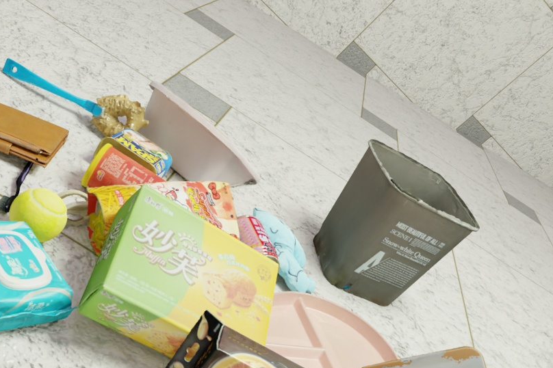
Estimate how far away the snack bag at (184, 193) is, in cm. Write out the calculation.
Edges: (88, 222), (234, 205)
Actual span across the view ≈ 19.7 cm
Span in pixels = sqrt((234 - 88)^2 + (222 - 205)^2) = 147 px
Focal length ≈ 630 px
Depth = focal length * actual span / span in pixels = 630 * 19.7 / 147 = 84.4 cm
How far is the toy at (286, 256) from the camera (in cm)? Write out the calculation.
Edges: (269, 213), (304, 292)
Actual span across the view ≈ 14.2 cm
Span in pixels = sqrt((304 - 269)^2 + (292 - 213)^2) = 86 px
Depth = focal length * actual span / span in pixels = 630 * 14.2 / 86 = 104.0 cm
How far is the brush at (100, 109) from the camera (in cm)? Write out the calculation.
Edges: (3, 73), (145, 119)
Actual span across the view ≈ 24.7 cm
Span in pixels = sqrt((145 - 3)^2 + (119 - 73)^2) = 149 px
Depth = focal length * actual span / span in pixels = 630 * 24.7 / 149 = 104.4 cm
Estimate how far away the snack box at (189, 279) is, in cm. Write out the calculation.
Edges: (103, 244), (269, 325)
Actual span across the view ≈ 21.7 cm
Span in pixels = sqrt((269 - 103)^2 + (325 - 244)^2) = 185 px
Depth = focal length * actual span / span in pixels = 630 * 21.7 / 185 = 73.9 cm
